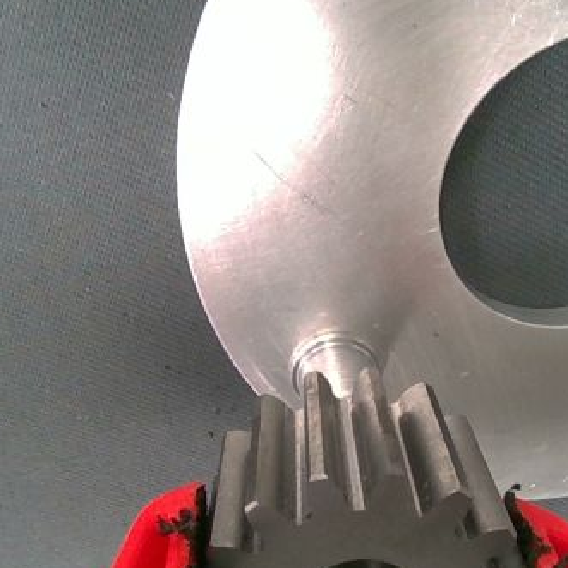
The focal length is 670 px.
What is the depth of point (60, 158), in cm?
11.5
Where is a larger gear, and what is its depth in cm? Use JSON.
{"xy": [364, 551], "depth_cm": 8.0}
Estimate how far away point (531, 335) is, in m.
0.128
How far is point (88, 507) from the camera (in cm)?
15.6
